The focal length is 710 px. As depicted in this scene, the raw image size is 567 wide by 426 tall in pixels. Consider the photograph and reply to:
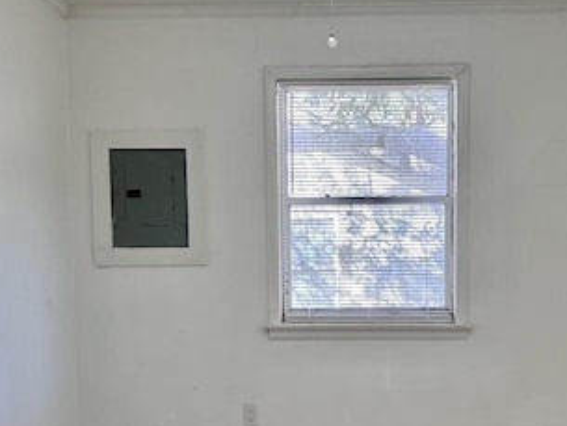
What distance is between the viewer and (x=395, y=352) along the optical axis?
3.59 metres

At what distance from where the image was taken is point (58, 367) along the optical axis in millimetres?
3563

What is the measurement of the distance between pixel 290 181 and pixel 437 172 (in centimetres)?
75

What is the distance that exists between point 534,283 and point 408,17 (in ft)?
4.88

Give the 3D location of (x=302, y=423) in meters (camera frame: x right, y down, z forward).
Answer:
(0.10, 1.10, 3.63)

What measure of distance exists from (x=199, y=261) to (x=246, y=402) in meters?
0.77

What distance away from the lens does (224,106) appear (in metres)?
3.77

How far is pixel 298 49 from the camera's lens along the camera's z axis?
3737mm

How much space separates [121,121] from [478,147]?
5.99 feet

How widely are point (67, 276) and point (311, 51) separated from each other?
66.4 inches

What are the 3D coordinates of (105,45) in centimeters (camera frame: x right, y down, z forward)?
(-89, -83, 386)

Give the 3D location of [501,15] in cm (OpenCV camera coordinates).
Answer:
(110, -98, 361)

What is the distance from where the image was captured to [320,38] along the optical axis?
3732 mm

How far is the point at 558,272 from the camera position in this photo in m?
3.50

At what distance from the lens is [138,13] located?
3825 mm

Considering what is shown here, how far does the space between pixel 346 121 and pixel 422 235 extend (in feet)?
2.29

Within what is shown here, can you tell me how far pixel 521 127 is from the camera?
140 inches

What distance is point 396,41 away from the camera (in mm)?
3678
